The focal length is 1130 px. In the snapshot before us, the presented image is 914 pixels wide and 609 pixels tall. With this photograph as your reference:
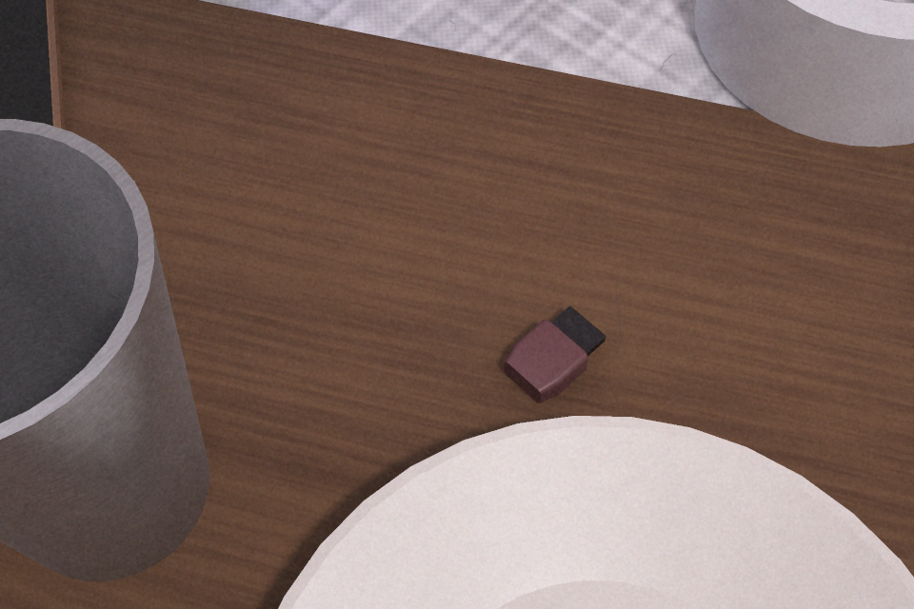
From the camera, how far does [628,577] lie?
0.285m

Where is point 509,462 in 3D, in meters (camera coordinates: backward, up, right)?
(-0.285, -0.040, 0.013)

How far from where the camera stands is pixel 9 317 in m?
0.273

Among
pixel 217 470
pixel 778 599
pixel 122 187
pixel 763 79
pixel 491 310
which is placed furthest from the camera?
pixel 763 79

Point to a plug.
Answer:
[552, 355]

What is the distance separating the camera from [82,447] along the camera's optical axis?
0.702ft

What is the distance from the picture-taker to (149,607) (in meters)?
0.287

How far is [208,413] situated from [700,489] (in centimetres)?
13.5

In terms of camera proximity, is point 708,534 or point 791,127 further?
point 791,127

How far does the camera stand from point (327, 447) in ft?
1.015

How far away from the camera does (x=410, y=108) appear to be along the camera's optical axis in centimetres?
37.0

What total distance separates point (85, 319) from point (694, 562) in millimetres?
164

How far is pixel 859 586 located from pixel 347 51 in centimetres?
23.3

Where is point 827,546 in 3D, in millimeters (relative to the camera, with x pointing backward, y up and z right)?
(-273, -59, 90)

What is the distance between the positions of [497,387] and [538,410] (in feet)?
0.044

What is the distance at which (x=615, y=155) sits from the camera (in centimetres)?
35.9

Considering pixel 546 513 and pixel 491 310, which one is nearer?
pixel 546 513

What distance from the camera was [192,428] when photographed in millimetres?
270
